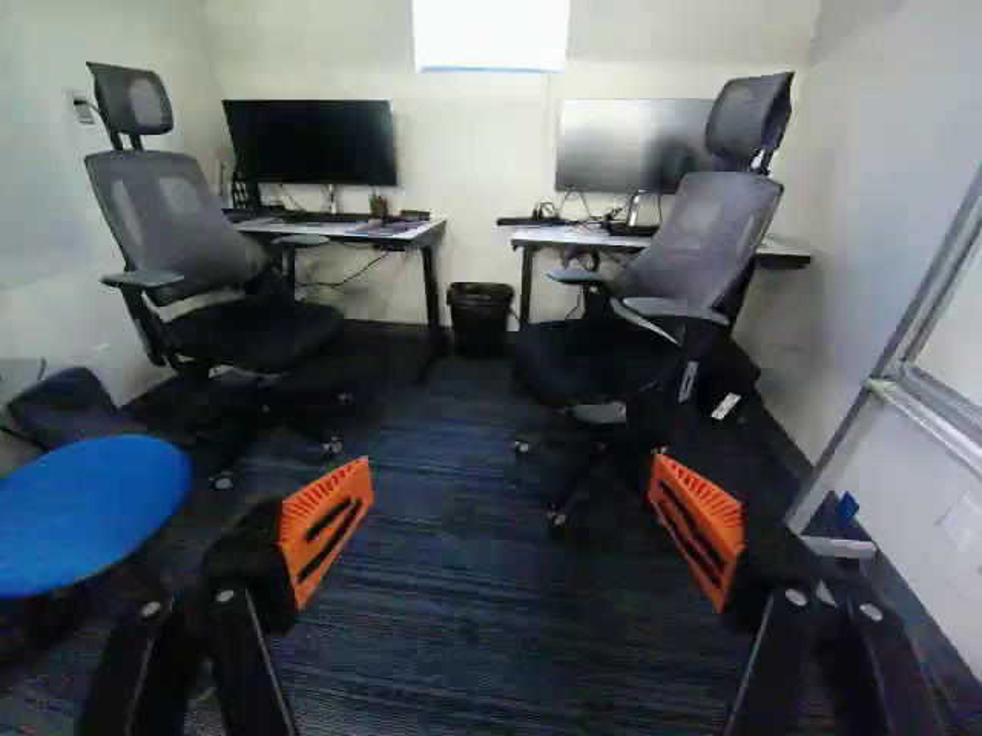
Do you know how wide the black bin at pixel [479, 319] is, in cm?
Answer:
~32.9 centimeters
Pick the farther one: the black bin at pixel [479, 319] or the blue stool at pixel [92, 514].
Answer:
The black bin
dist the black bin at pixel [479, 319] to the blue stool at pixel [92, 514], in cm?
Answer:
~170.6 centimeters
